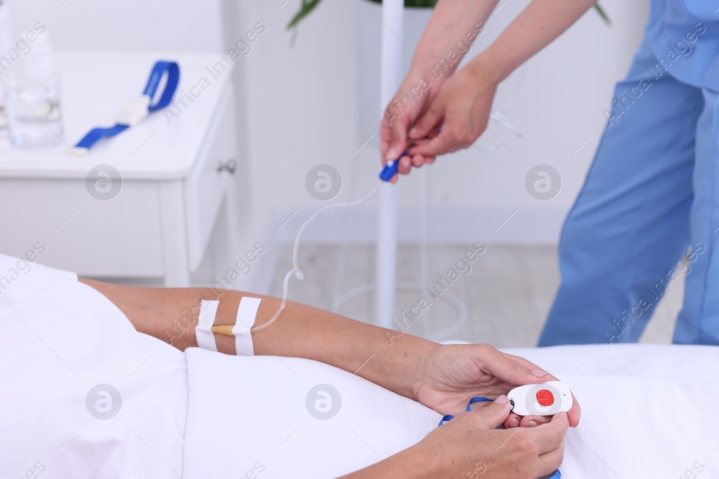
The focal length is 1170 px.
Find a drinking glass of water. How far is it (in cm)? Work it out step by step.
Pixel: (34, 112)
Edge pixels: (27, 79), (40, 147)
Span in the image = √((40 - 27)² + (147 - 79)²) = 69 px
True span ≈ 8.5 cm
Distance = focal length · true span / span in the image = 1170 · 8.5 / 69 = 144.1 cm
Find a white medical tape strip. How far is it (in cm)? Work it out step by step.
Pixel: (245, 325)
Edge pixels: (241, 355), (249, 297)
Span in the image = √((249 - 241)² + (355 - 297)²) = 59 px
True span ≈ 6.2 cm
Distance = focal length · true span / span in the image = 1170 · 6.2 / 59 = 122.9 cm
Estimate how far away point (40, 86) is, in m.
1.426
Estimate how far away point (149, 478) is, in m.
1.067
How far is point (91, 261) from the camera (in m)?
1.449
